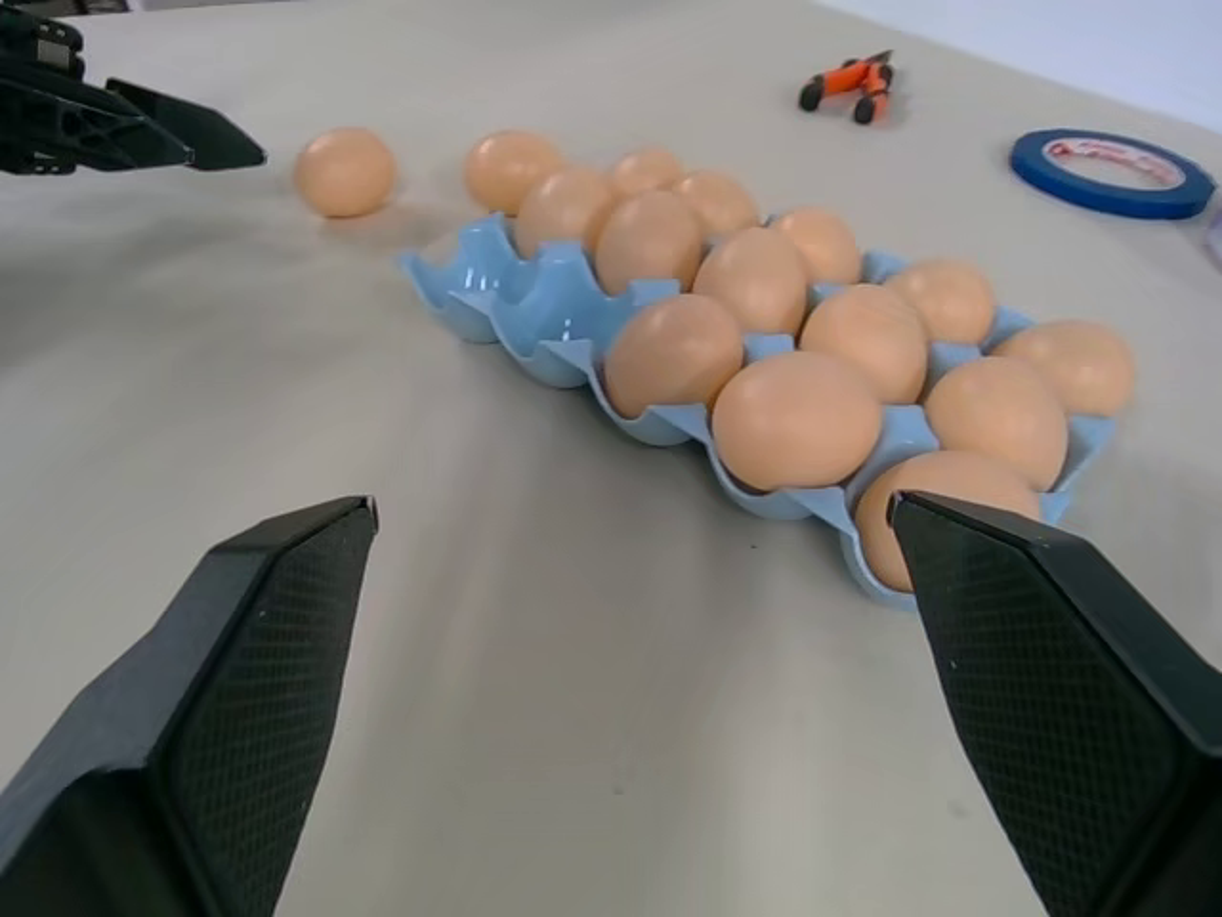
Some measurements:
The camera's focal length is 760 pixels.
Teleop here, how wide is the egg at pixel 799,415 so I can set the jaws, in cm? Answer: 4.8
